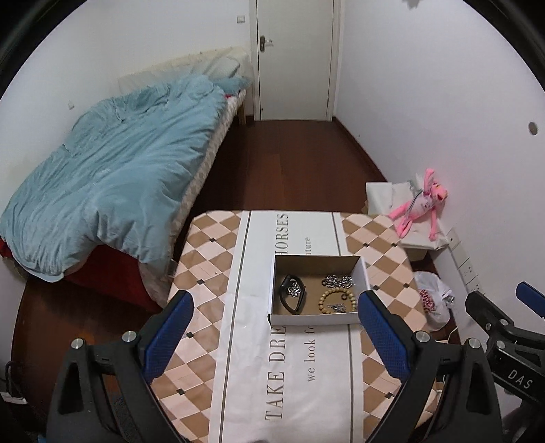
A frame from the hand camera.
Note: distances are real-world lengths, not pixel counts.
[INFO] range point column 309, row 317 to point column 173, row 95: 1.822 m
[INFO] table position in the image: column 211, row 258
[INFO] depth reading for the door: 1.719 m
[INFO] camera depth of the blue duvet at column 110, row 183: 0.423 m
